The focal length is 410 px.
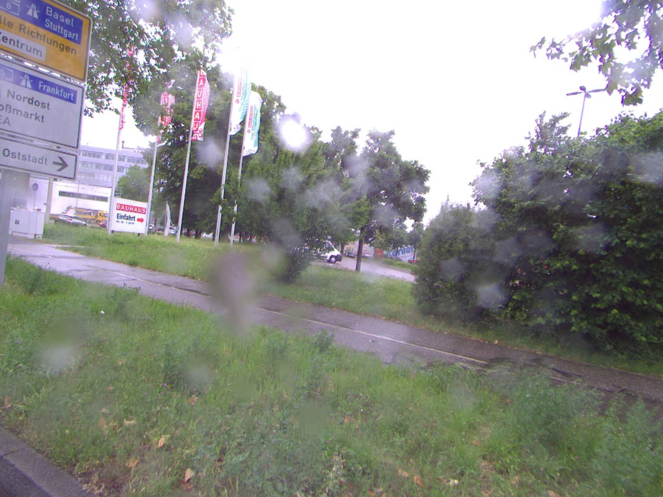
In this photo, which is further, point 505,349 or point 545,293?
point 545,293

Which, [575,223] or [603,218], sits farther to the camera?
[575,223]

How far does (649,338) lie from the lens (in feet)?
25.2

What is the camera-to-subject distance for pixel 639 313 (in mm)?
7736

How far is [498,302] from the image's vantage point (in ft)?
30.9

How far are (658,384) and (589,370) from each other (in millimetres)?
932

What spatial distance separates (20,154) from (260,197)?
5.74 meters

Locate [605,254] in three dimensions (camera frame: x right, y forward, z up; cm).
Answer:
(487, 747, -11)

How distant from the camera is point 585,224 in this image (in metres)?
8.63

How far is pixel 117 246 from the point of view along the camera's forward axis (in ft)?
58.1

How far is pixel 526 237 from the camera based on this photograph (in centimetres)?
934

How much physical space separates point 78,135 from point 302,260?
740 centimetres

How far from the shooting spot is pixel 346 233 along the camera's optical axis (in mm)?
12526

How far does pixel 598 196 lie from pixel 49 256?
52.1 feet

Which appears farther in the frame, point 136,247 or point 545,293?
point 136,247

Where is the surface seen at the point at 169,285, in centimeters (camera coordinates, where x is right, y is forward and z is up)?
(-438, 1085, -96)

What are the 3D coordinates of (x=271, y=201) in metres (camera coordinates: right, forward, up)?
(-1.89, 12.85, 1.43)

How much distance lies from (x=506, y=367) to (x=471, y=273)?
7.01ft

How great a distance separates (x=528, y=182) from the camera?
872 centimetres

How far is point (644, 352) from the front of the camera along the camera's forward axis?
315 inches

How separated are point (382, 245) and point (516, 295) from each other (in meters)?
63.7

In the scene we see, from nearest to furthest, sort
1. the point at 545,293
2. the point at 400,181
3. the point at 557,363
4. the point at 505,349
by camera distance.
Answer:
1. the point at 557,363
2. the point at 505,349
3. the point at 545,293
4. the point at 400,181

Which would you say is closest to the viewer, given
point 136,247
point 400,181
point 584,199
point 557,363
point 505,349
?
point 557,363
